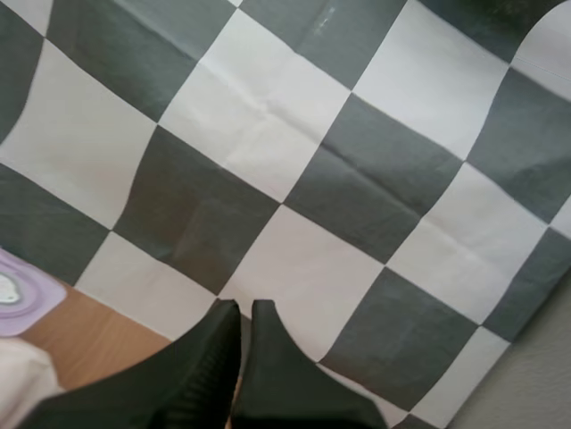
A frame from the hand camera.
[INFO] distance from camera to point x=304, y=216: 40.1 centimetres.
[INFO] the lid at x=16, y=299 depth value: 25.8 centimetres.
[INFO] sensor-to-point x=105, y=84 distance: 36.6 centimetres.
